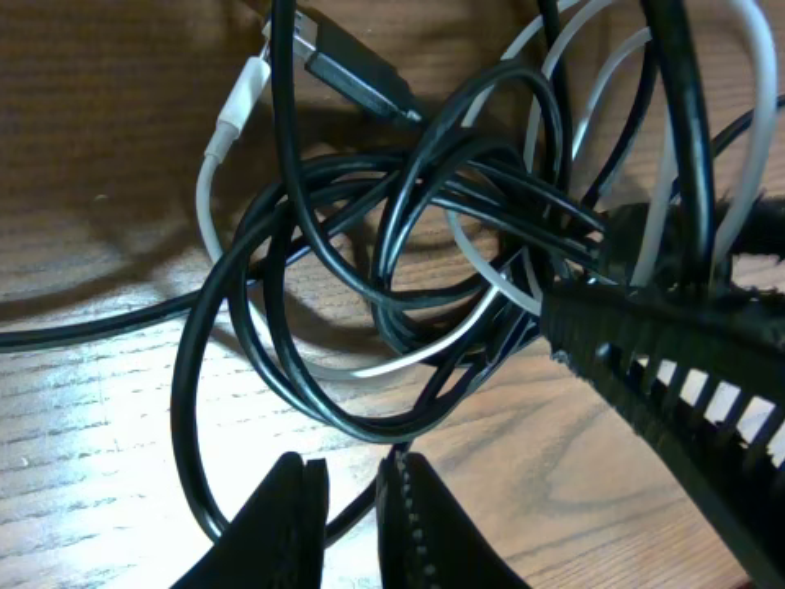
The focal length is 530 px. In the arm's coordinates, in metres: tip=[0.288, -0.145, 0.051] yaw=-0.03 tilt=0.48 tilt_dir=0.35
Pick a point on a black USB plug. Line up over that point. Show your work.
Black USB plug: pixel (344, 64)
Spot straight below the gripper: (280, 393)
Offset right in the image ~ 0.023 m
Offset up in the image ~ 0.077 m
Image right, in the arm's axes = (cos(yaw), sin(yaw)) = (cos(-0.03), sin(-0.03)) = (1.000, -0.030)
Image up, in the arm's axes = (-sin(yaw), cos(yaw)) = (0.030, 1.000)
Move = offset right * image right + offset up * image up = 0.023 * (1.000, -0.030) + 0.077 * (0.030, 1.000) = (0.025, 0.076) m
Goal = tip + move = (0.288, -0.145) + (0.025, 0.076) = (0.313, -0.069) m
Length of the move = sqrt(0.025**2 + 0.076**2) = 0.080 m
Lined up before the move (within 0.02 m)? 0.080 >= 0.02, so no
